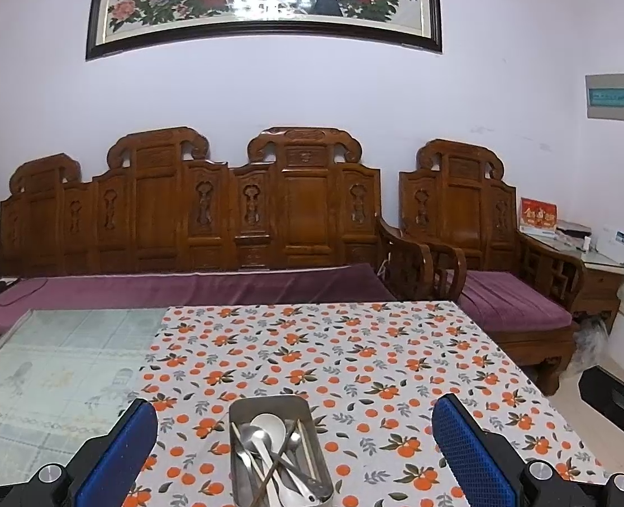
In terms of depth, which comes first from the camera: the white tablecloth seen at <352, 370> or the matching armchair seen at <480, 235>?
white tablecloth
In terms of depth, which comes first from the camera: the table seen at <34, 364> or pixel <60, 396>?
pixel <60, 396>
In terms of depth, which comes first from the camera: the utensils seen at <276, 459> or the carved wooden sofa seen at <196, 224>?
utensils
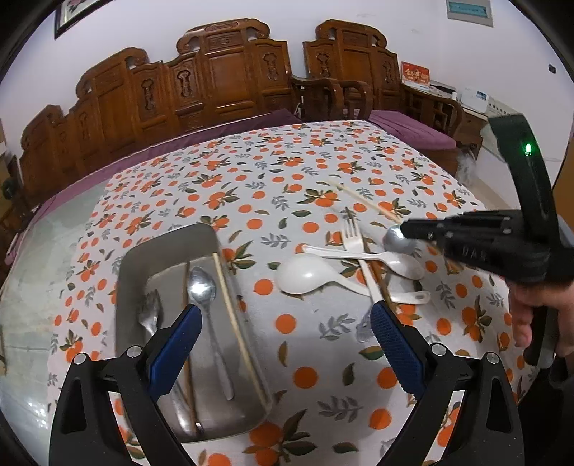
In terms of depth, which comes first from the camera: the pale chopstick seen at <233, 315> or the carved bench seen at <222, 72>?
pale chopstick
In terms of depth, which comes first from the camera: the tray seen at <136, 265> or the white fork seen at <353, 236>?
tray
In terms of depth, which comes first from the camera: the white ladle seen at <305, 277> or the tablecloth seen at <201, 172>?
white ladle
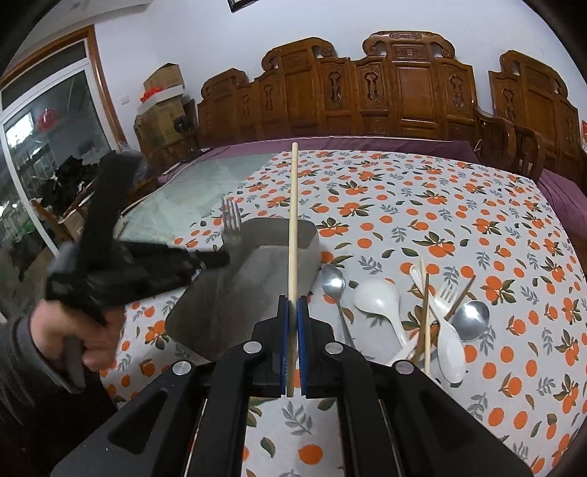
In terms of depth, which comes first from the camera: the white ladle seen at <378, 301> or pixel <395, 337>?
pixel <395, 337>
In terms of depth, which comes first from the camera: the plastic fork seen at <446, 293> or the orange-print cloth seen at <458, 219>?
plastic fork
